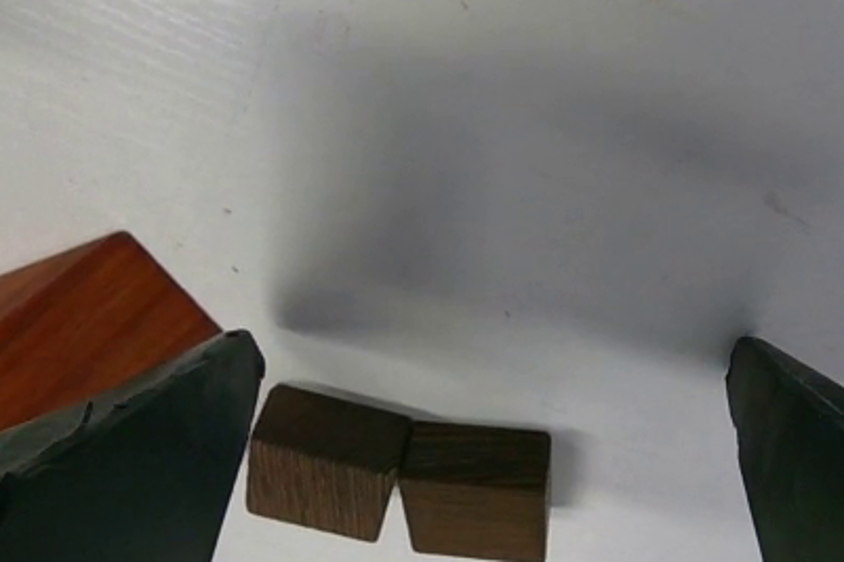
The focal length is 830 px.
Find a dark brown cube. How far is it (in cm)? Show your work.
Pixel: (472, 480)
Endpoints: (401, 486), (548, 498)
Apparent span = sqrt((548 - 401)**2 + (498 - 486)**2) = 147 px
Real span ~ 3.0 cm
Depth = focal length * real span / apparent span = 830 * 3.0 / 147 = 16.9 cm
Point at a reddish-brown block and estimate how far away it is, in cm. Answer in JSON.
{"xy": [70, 327], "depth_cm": 14.5}
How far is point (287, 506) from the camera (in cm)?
17.5
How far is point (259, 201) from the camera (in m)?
0.14
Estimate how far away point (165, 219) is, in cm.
14.3
